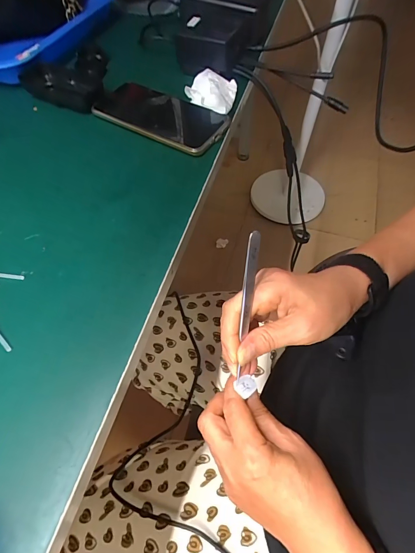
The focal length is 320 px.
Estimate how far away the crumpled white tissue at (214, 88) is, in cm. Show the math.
Opposite edges: (184, 86), (233, 105)
Actual size across the view ≈ 6.4 cm
Size in pixels = √((233 - 184)² + (105 - 86)²) = 53 px
Distance from the camera = focal length × actual size / size in pixels = 320 × 6.4 / 53 = 38.6 cm
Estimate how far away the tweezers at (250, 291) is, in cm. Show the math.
Opposite edges: (256, 230), (242, 340)
Actual size across the view ≈ 8.7 cm
Size in pixels = √((256 - 242)² + (340 - 230)²) = 111 px
Distance from the camera = focal length × actual size / size in pixels = 320 × 8.7 / 111 = 25.1 cm
